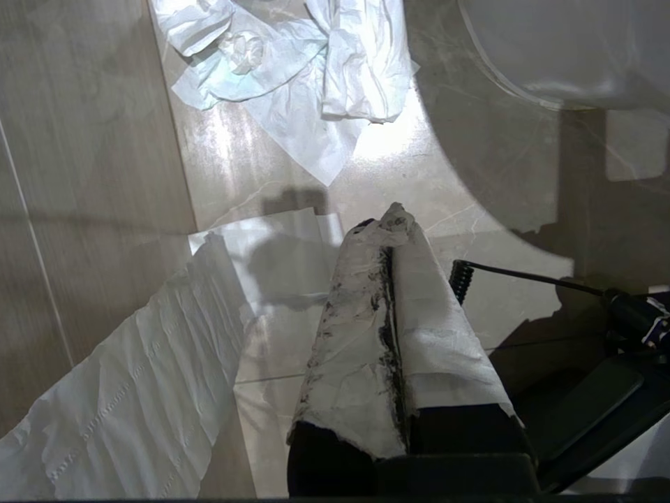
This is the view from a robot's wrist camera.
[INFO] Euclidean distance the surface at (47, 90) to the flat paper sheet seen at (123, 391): 23.7 cm
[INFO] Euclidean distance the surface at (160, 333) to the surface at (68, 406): 9.4 cm
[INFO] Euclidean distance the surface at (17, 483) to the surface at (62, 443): 2.3 cm
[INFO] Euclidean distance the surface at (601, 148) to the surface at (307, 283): 38.5 cm
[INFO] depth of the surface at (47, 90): 31.8 cm
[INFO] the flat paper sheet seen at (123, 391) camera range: 19.6 cm
